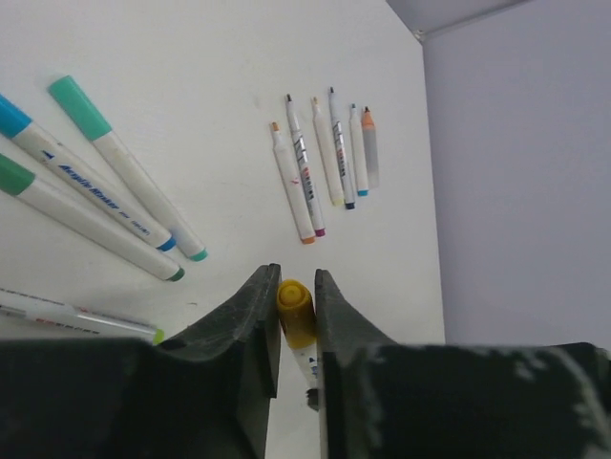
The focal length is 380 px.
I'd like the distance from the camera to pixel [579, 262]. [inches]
25.2 in
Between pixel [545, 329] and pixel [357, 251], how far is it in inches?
18.4 in
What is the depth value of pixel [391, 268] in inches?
20.8 in
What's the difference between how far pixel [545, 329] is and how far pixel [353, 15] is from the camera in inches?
7.8 in
